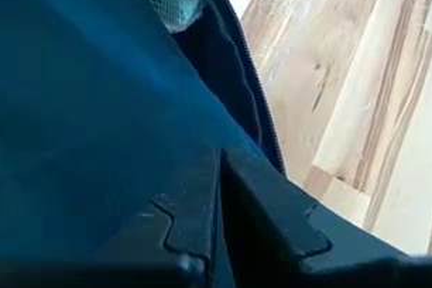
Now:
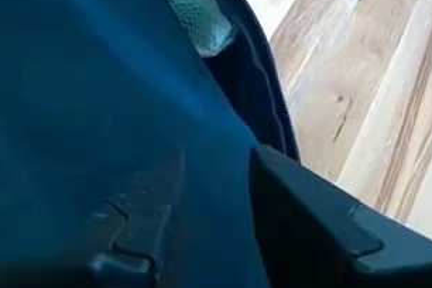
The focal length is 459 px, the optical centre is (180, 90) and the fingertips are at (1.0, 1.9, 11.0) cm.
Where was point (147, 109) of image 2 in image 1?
[114, 86]
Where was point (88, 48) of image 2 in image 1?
[51, 29]
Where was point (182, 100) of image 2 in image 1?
[149, 75]
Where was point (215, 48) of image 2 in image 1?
[183, 23]
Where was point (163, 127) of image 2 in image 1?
[131, 103]
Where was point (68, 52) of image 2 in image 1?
[32, 34]
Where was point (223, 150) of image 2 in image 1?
[195, 124]
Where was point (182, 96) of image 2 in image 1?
[149, 71]
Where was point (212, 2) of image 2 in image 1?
out of view
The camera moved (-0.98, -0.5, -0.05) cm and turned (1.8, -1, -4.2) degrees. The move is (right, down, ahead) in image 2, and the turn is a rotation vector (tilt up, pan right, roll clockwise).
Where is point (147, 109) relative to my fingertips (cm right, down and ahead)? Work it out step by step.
In image 1: (114, 86)
Lens distortion: small
Corrected for the turn = (114, 86) rotated by (-1.8, 1, 4.2) degrees = (122, 96)
Disparity in x = 122 - 147 = -25 px
Pixels from centre = 122 - 180 = -58 px
Depth = (focal length · move right - pixels from centre · move ahead) / disparity = (459 · (-0.98) - (-58) · (-0.05)) / (-25) = (-449.82 - 2.9) / (-25) = -452.72 / (-25) = 18.1 cm
Right of the camera = (x - centre x) · depth / focal length = (147 - 180) · 18.1 / 459 = -1.3 cm
Down from the camera = (y - centre y) · depth / focal length = (109 - 90) · 18.1 / 459 = 0.7 cm
Offset = (right, down, depth) - fingertips = (-1.3, 0.7, 18.1) - (1.0, 1.9, 11.0) = (-2.3, -1.2, 7.1) cm
Is that point where the fingertips would close? no
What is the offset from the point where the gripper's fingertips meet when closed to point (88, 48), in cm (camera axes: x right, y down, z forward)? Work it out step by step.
In image 1: (51, 29)
Lens distortion: small
Corrected for the turn = (51, 29) rotated by (-1.8, 1, 4.2) degrees = (64, 35)
Disparity in x = 64 - 88 = -24 px
Pixels from centre = 64 - 180 = -116 px
Depth = (focal length · move right - pixels from centre · move ahead) / disparity = (459 · (-0.98) - (-116) · (-0.05)) / (-24) = (-449.82 - 5.8) / (-24) = -455.62 / (-24) = 19.0 cm
Right of the camera = (x - centre x) · depth / focal length = (88 - 180) · 19.0 / 459 = -3.8 cm
Down from the camera = (y - centre y) · depth / focal length = (48 - 90) · 19.0 / 459 = -1.7 cm
Offset = (right, down, depth) - fingertips = (-3.8, -1.7, 19.0) - (1.0, 1.9, 11.0) = (-4.8, -3.6, 8.0) cm
Is that point where the fingertips would close? no
